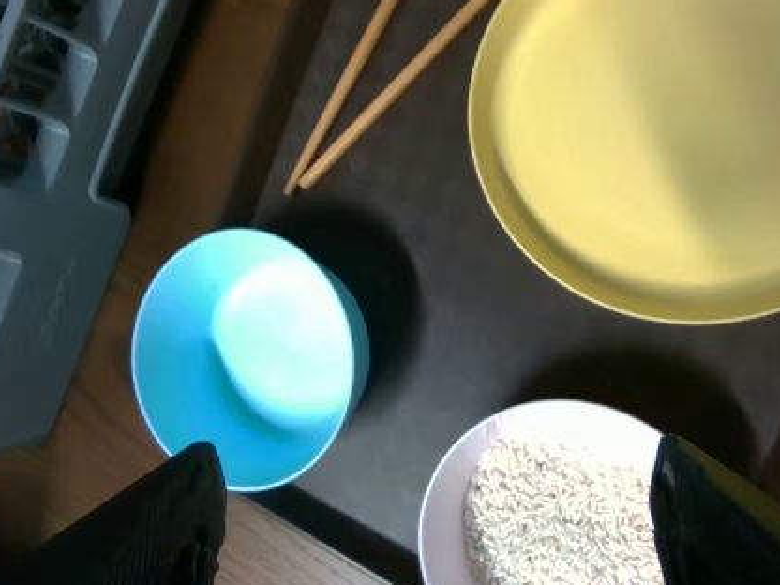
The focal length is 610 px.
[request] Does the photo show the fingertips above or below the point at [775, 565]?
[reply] The fingertips appear above the point at [775, 565] in the photo.
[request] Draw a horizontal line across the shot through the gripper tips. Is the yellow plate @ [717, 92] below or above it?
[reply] The yellow plate @ [717, 92] appears above the gripper tips in the shot.
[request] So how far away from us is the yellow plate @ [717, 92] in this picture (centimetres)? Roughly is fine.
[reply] Looks like 27 centimeters.
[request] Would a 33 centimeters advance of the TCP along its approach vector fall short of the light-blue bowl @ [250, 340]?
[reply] no
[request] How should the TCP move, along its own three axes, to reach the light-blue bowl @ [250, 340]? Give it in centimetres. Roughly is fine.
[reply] The TCP reaches the light-blue bowl @ [250, 340] after a tool-frame translation of 10 centimeters to the left, 10 centimeters down and 21 centimeters forward.
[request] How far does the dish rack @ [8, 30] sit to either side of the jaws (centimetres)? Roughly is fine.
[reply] I'd say 18 centimeters to the left.
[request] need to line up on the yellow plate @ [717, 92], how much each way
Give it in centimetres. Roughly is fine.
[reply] 13 centimeters to the right and 3 centimeters up should do it.
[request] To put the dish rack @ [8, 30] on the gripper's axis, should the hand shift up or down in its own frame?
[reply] In the tool frame, the vertical direction toward the dish rack @ [8, 30] is up.
